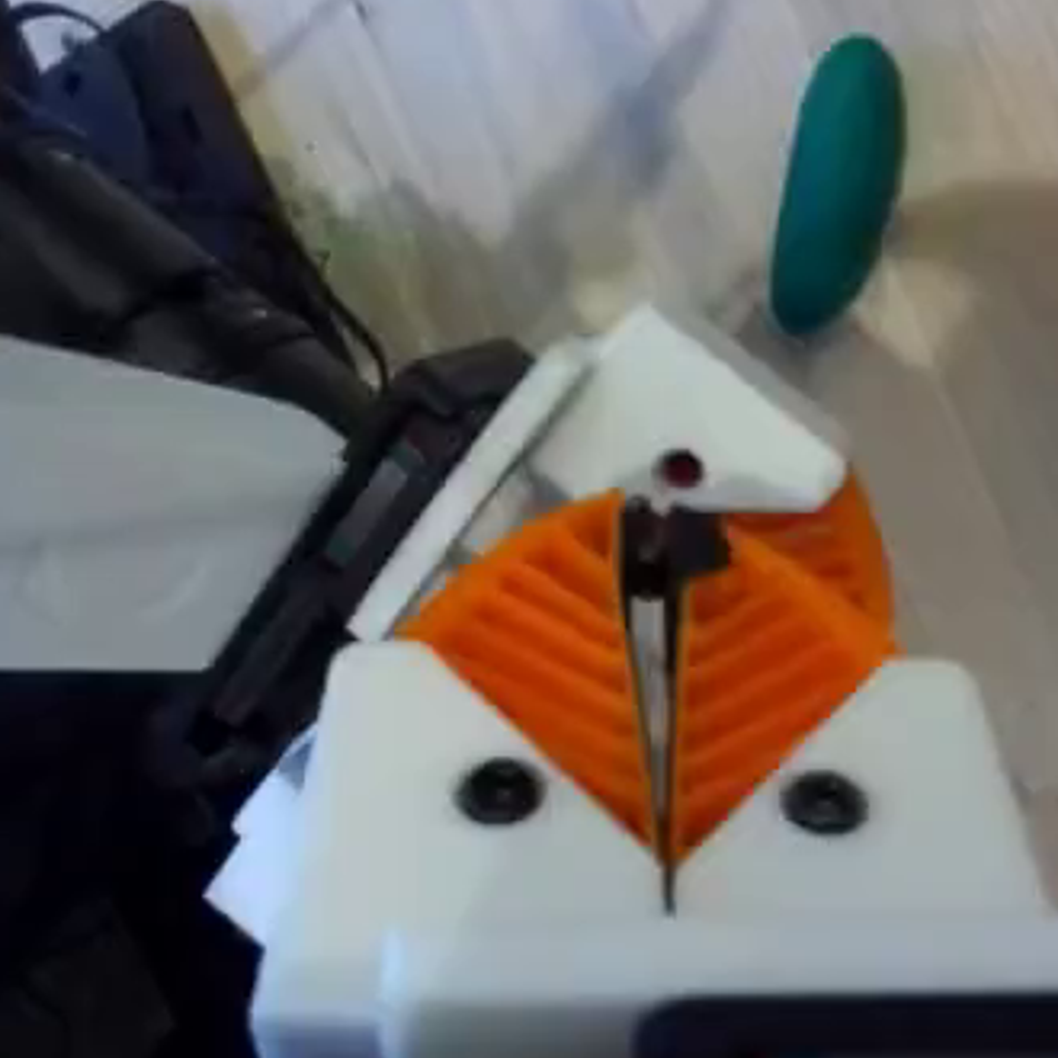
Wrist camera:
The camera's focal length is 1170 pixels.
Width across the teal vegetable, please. about 3.5 centimetres
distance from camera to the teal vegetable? about 35.1 centimetres
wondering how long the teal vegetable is about 9.0 centimetres
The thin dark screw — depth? about 18.5 centimetres
